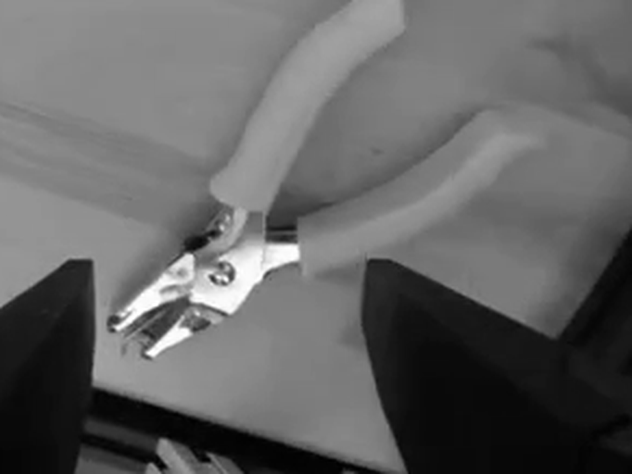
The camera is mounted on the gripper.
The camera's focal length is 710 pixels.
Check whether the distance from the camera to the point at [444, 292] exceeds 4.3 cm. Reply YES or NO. YES.
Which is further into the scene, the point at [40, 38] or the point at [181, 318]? That would be the point at [181, 318].
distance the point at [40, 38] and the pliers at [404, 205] I'd say 10.8 cm.
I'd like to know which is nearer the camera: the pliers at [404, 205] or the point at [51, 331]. Looks like the point at [51, 331].
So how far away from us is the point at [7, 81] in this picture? 18.2 cm or so.
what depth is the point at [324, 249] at Looks like 20.1 cm.
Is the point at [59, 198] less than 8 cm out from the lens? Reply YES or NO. NO.
